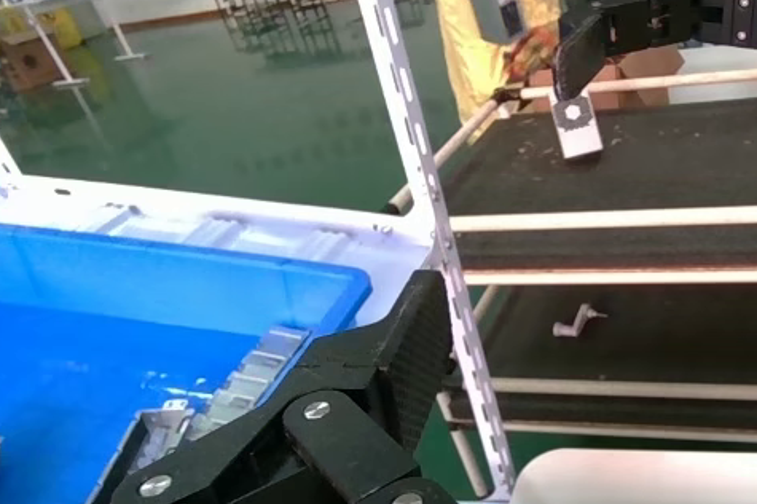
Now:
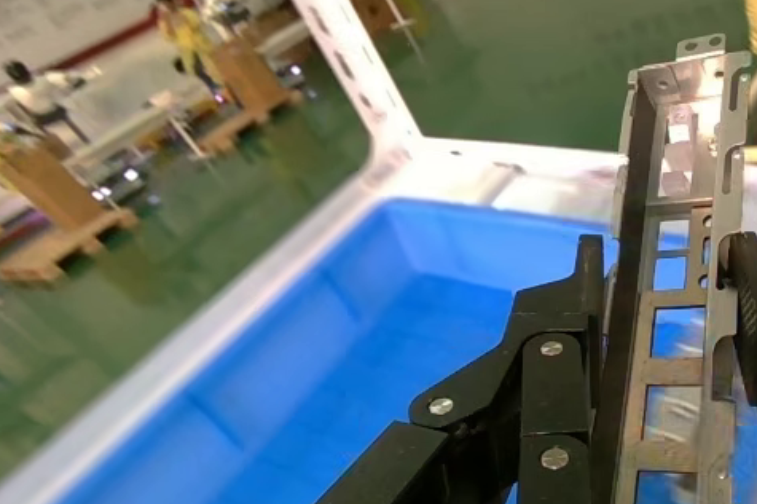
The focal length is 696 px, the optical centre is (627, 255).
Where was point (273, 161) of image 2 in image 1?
out of view
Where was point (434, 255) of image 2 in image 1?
[7, 283]
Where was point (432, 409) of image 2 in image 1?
on the gripper
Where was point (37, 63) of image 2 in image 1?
out of view
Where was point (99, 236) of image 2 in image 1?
out of view
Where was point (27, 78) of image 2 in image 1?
out of view
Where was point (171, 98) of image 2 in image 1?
out of view
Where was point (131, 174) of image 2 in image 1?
out of view
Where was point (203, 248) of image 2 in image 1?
out of view
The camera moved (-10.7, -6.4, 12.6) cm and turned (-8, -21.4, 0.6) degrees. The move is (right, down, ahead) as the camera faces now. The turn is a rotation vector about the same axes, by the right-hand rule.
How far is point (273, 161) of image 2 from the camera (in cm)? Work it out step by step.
Match in image 1: out of view, so can't triangulate
Estimated depth ≈ 481.4 cm
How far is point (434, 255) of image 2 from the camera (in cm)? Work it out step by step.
Match in image 1: (7, 283)
Lens distortion: too large to triangulate
Estimated depth ≈ 58.5 cm
